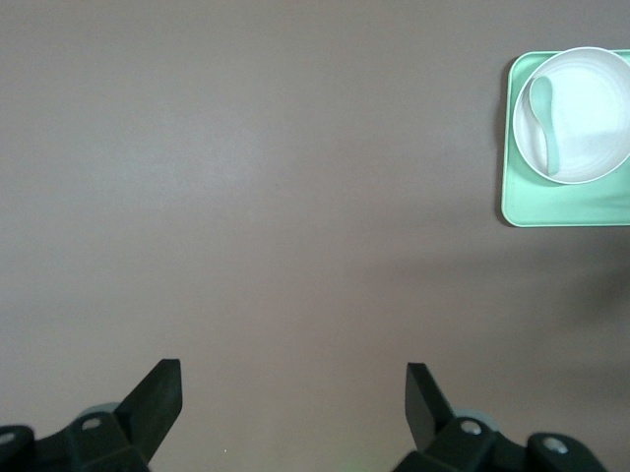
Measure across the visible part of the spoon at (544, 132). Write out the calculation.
Actual size ≈ 15.1 cm
Edge pixels: (539, 77), (548, 175)
Size in the image = √((548 - 539)² + (175 - 77)²) = 98 px
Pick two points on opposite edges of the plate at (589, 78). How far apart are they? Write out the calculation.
Actual size ≈ 19.9 cm
Edge pixels: (571, 49), (571, 183)
Size in the image = 183 - 49 = 134 px
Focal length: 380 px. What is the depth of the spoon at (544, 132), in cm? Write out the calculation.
Distance from the camera = focal length · actual size / size in the image = 380 · 15.1 / 98 = 58.6 cm
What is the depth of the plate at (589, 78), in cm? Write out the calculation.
Distance from the camera = focal length · actual size / size in the image = 380 · 19.9 / 134 = 56.4 cm
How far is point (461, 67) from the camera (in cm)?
58.3
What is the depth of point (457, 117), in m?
0.593
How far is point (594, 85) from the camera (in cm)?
58.0
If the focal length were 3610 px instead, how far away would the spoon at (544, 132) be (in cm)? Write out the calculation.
Distance from the camera = focal length · actual size / size in the image = 3610 · 15.1 / 98 = 556.2 cm
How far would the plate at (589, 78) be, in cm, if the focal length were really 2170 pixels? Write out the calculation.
Distance from the camera = focal length · actual size / size in the image = 2170 · 19.9 / 134 = 322.3 cm
